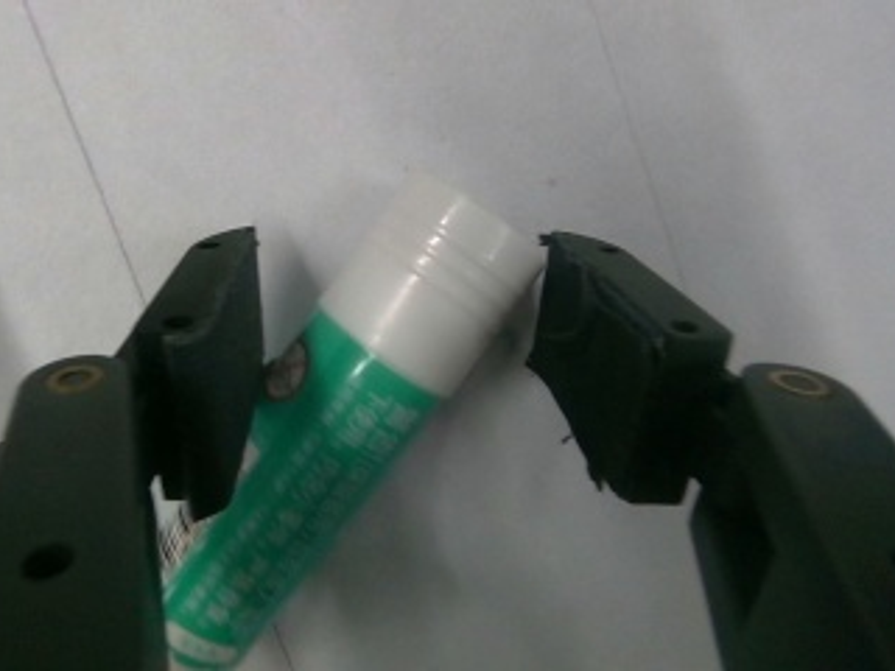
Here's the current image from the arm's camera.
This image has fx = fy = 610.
**Does the white cap @ x=437, y=275 fit in 2 inches of space side to side?**
Yes

**Estimate the camera's range to the green glue stick @ x=406, y=317.**
3.3 inches

